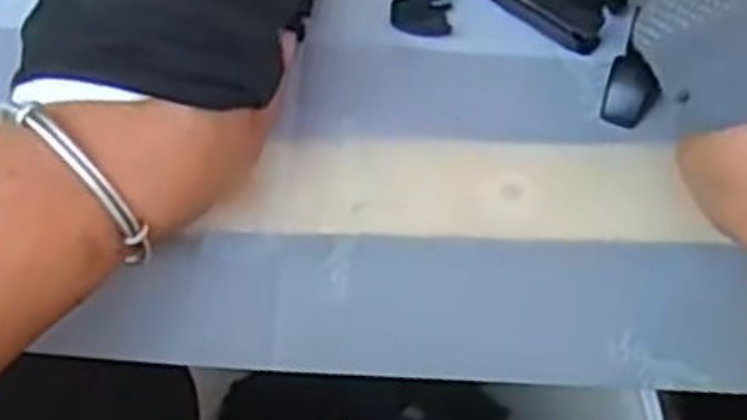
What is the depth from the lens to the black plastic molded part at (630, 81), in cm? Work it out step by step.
Edge pixels: (634, 32), (604, 122)
True size parallel to the image plane ~ 3.5 cm
Size in the image = sqrt((634 - 604)**2 + (122 - 32)**2) = 95 px
Focal length ~ 1040 px
Distance from the camera = focal length * true size / size in the image = 1040 * 3.5 / 95 = 38.3 cm
